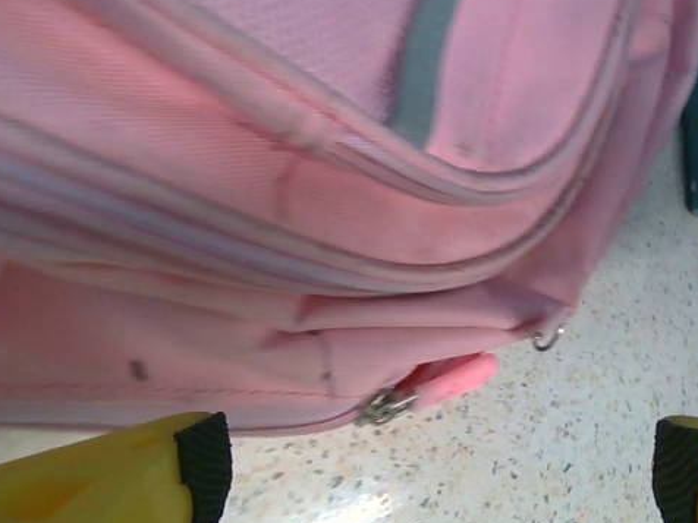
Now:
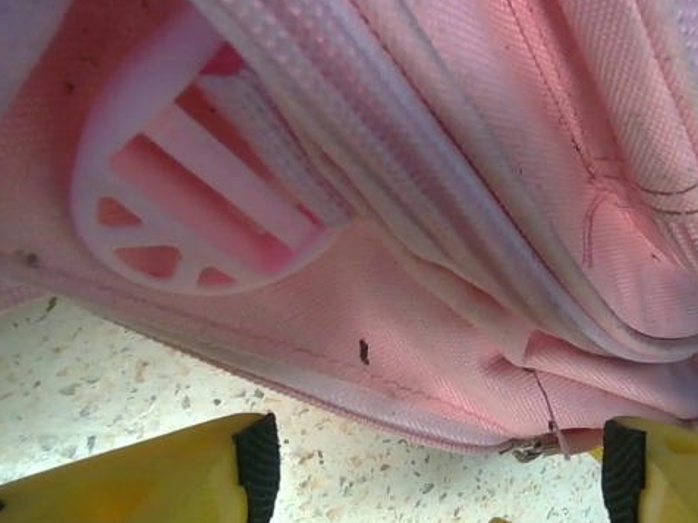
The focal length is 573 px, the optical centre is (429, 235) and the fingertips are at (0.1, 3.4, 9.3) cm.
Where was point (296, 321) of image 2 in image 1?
[28, 359]
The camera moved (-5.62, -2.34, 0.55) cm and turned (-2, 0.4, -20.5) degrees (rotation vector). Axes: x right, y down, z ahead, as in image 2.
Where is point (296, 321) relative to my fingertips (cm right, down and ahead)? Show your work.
Same point in image 1: (28, 359)
Lens distortion: small
Corrected for the turn = (28, 359) rotated by (2, -0.4, 20.5) degrees = (8, 190)
Disparity in x = 8 - 296 = -288 px
Pixels from centre = 8 - 429 = -421 px
Depth = (focal length * move right - pixels from centre * move ahead) / disparity = (573 * (-5.62) - (-421) * 0.55) / (-288) = (-3220.26 - (-231.55)) / (-288) = -2988.71 / (-288) = 10.4 cm
Right of the camera = (x - centre x) * depth / focal length = (296 - 429) * 10.4 / 573 = -2.4 cm
Down from the camera = (y - centre y) * depth / focal length = (321 - 235) * 10.4 / 573 = 1.6 cm
Offset = (right, down, depth) - fingertips = (-2.4, 1.6, 10.4) - (0.1, 3.4, 9.3) = (-2.5, -1.8, 1.1) cm
Would closing now pinch that exact spot? no
